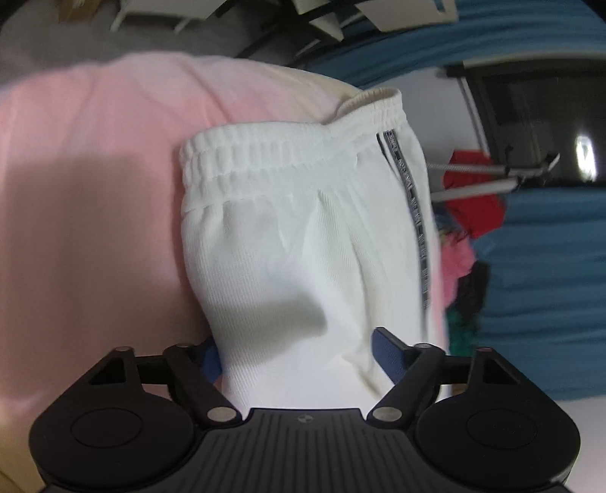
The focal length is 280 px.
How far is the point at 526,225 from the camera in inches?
49.32

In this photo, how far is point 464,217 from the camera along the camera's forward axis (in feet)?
3.944

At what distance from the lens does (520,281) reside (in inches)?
55.00

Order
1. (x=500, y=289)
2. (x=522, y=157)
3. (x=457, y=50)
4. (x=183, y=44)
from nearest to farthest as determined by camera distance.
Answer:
1. (x=183, y=44)
2. (x=457, y=50)
3. (x=522, y=157)
4. (x=500, y=289)

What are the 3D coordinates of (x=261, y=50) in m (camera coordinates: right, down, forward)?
(-0.237, -1.141, 1.195)

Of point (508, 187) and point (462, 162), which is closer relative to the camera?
point (508, 187)

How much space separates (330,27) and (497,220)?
46.33 inches

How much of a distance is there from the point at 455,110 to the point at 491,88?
0.322 meters

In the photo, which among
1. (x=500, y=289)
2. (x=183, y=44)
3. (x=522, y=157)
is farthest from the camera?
(x=500, y=289)

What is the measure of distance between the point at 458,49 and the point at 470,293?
53.28 inches

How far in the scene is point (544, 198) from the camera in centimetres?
111.1

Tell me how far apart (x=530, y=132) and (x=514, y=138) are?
13.4 cm

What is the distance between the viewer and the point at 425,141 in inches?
57.49

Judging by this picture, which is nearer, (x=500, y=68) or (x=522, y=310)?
(x=500, y=68)

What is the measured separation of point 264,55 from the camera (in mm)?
1208

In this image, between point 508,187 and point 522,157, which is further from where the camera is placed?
point 522,157

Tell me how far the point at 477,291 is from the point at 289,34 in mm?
1950

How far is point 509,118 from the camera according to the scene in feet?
3.942

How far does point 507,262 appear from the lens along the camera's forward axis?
140.6 cm

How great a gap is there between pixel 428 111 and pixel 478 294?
3.577ft

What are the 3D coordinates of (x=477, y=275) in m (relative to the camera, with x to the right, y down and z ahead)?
(0.986, 0.064, 1.432)

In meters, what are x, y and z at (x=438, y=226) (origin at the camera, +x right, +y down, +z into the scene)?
(0.707, -0.200, 1.395)

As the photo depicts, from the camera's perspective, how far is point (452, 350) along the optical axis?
120.9 cm
